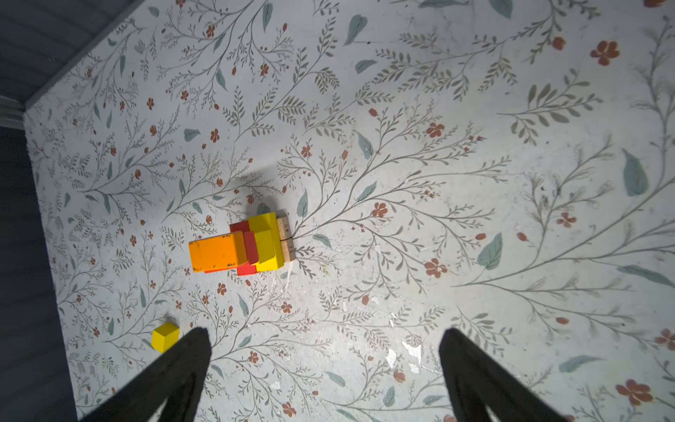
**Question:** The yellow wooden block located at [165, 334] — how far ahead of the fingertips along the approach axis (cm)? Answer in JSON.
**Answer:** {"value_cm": 17.2}

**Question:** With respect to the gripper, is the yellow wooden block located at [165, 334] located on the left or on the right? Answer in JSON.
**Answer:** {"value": "left"}

